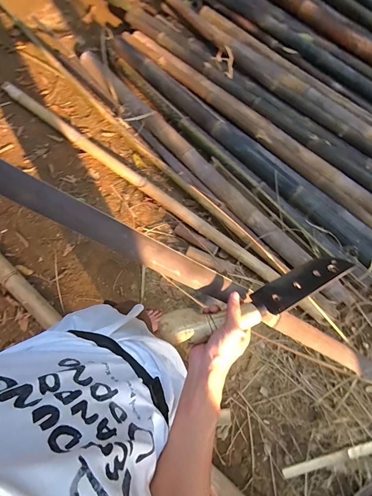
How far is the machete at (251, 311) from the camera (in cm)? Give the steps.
Edges: (158, 336), (353, 264)
Physical size ≈ 36.8 cm
Size in the image = √((353 - 158)² + (336 - 264)²) = 208 px
Focal length ≈ 280 px
Distance = focal length · physical size / size in the image = 280 · 36.8 / 208 = 49.5 cm
